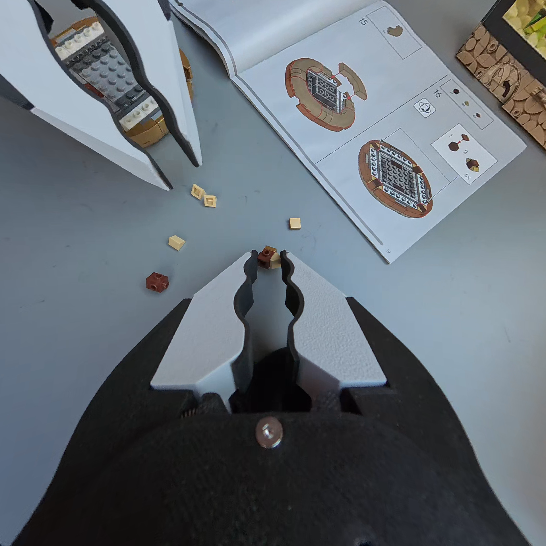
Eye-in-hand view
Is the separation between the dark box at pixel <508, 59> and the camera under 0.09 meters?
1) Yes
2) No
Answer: 2
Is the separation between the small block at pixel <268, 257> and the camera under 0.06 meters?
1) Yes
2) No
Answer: 2
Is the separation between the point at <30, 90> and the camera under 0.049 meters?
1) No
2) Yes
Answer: 1
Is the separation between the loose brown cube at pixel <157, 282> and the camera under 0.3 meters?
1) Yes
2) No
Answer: 1
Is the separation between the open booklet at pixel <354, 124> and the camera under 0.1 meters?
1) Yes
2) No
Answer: 2
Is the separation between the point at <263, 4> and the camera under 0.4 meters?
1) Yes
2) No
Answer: 1
